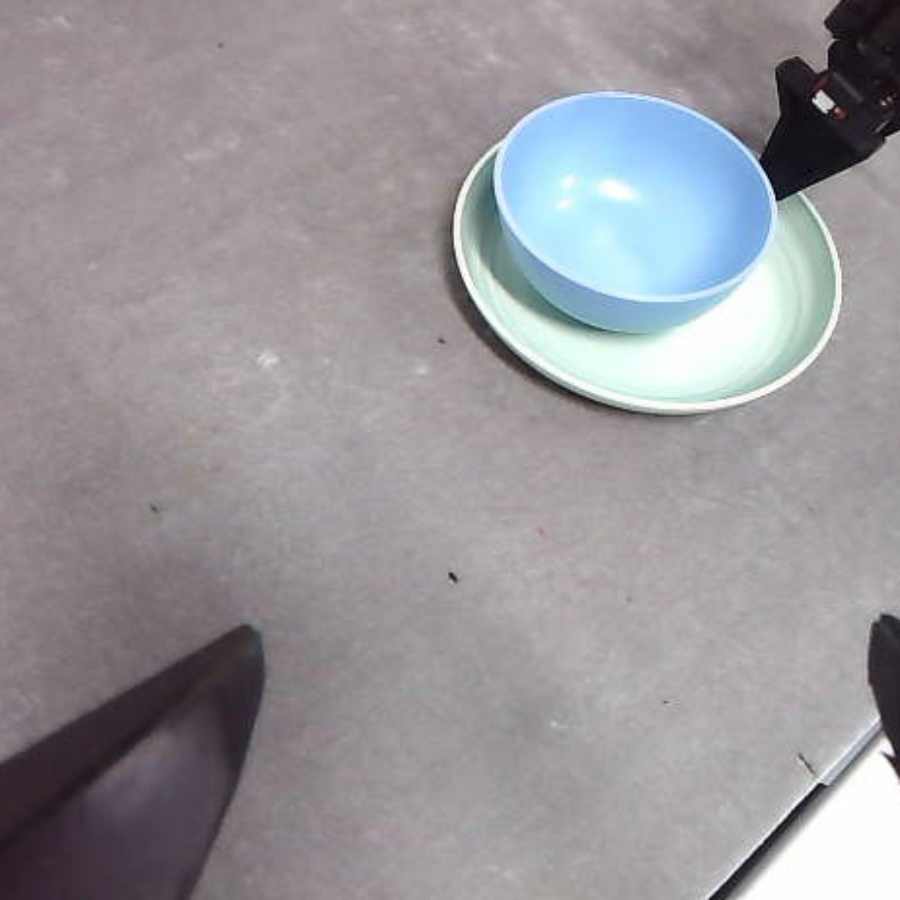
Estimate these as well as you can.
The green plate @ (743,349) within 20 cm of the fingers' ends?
No.

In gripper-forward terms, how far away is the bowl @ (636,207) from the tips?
Around 38.2 cm.

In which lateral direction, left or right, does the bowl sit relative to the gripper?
Right.

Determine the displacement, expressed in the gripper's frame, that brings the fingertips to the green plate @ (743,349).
Right: 8.8 cm, down: 4.8 cm and forward: 33.5 cm.

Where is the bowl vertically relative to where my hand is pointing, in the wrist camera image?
Up: 1.9 cm.

